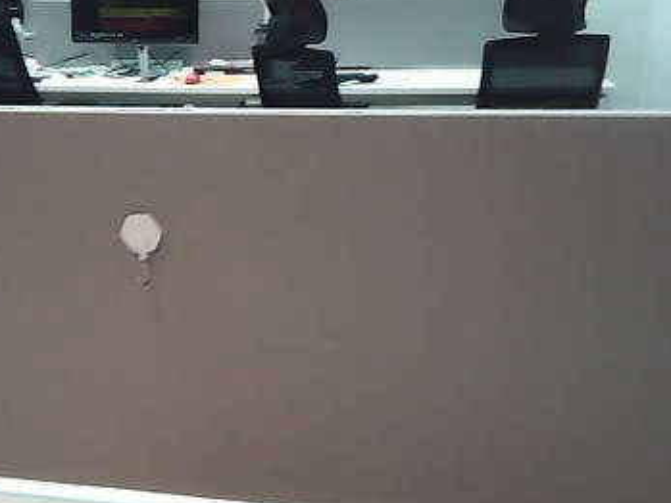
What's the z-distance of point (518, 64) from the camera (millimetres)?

3046mm.

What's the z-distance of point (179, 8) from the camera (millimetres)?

4074mm.

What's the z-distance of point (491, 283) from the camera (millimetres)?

622mm.

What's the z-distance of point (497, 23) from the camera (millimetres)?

4190mm.

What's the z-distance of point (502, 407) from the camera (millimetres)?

652mm.

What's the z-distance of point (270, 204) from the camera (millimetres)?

626mm.

